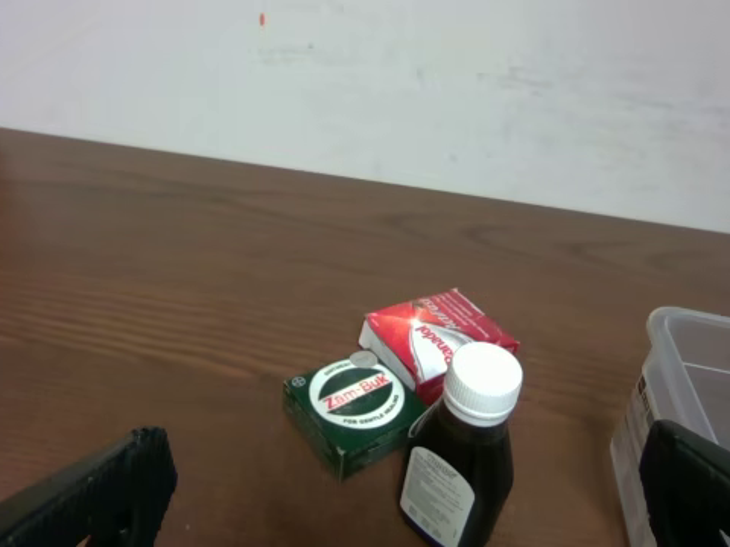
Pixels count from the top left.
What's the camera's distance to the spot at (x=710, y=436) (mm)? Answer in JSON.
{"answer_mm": 189}
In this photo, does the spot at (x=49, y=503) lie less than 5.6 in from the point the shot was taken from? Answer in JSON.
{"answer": true}
